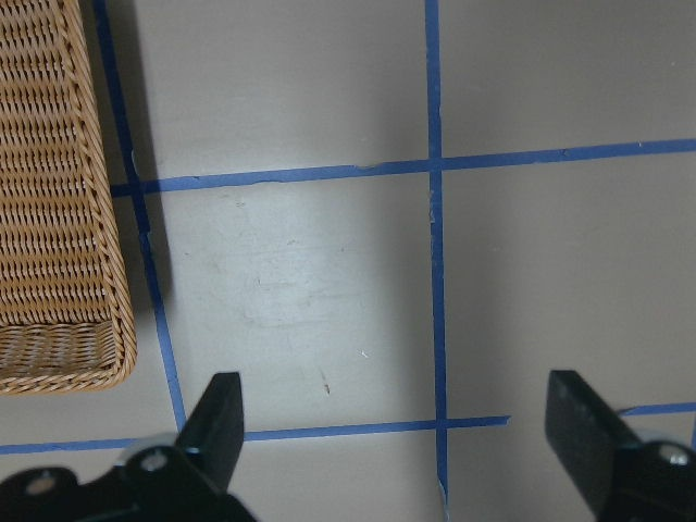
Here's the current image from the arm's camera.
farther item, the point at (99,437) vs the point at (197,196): the point at (99,437)
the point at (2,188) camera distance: 386 millimeters
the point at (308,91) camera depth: 377 millimeters
